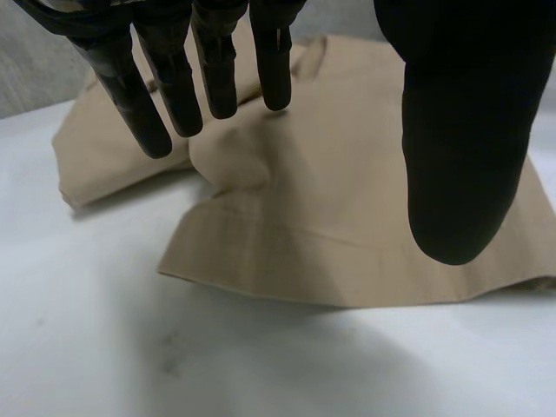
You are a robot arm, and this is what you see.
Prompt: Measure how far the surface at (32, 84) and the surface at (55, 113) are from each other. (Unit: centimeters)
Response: 7.5

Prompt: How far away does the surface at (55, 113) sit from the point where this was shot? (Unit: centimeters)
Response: 60.5

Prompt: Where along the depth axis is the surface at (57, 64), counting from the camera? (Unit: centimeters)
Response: 63.0

